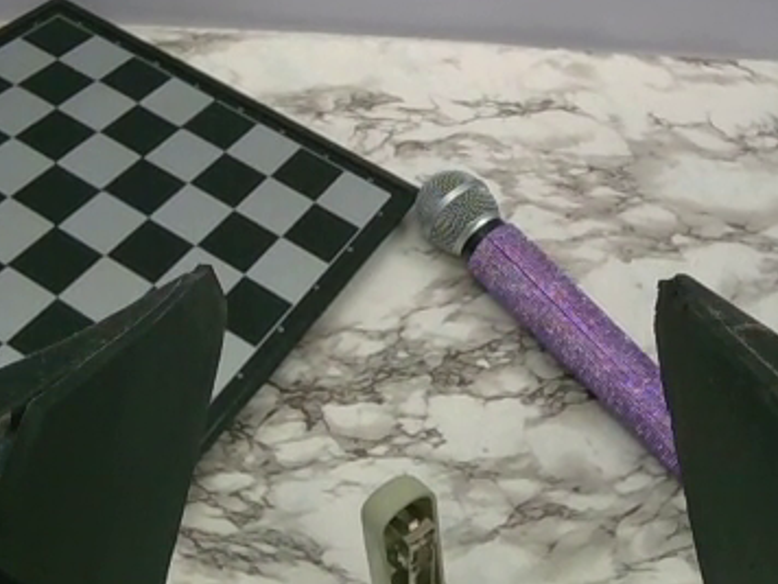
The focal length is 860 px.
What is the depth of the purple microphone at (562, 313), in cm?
51.1
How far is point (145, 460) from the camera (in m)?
0.115
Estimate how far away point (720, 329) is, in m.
0.116
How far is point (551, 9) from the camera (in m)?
0.724
